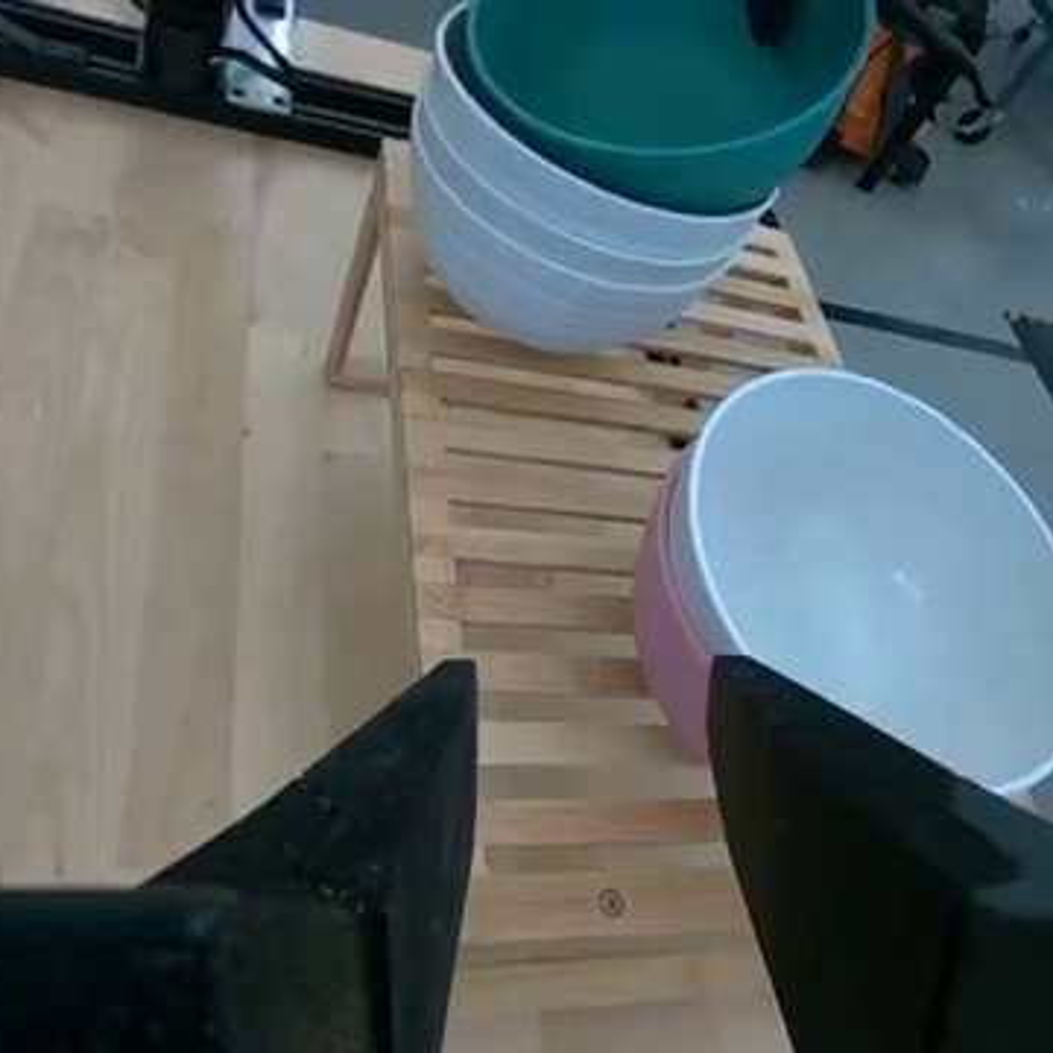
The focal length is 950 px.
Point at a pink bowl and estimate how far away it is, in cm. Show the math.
Pixel: (674, 656)
Opposite edges: (655, 502), (683, 743)
Apparent size = sqrt((683 - 655)^2 + (743 - 502)^2) = 243 px
True size ≈ 7.9 cm
Depth = focal length * true size / apparent size = 950 * 7.9 / 243 = 30.9 cm
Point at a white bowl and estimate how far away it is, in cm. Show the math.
Pixel: (548, 305)
Opposite edges: (416, 211), (658, 328)
Apparent size = sqrt((658 - 416)^2 + (328 - 211)^2) = 269 px
True size ≈ 11.5 cm
Depth = focal length * true size / apparent size = 950 * 11.5 / 269 = 40.6 cm
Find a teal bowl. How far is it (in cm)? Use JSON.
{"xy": [633, 86], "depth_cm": 42.4}
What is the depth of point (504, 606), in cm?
35.1
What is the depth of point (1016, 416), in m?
2.46
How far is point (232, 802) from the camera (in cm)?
44.2
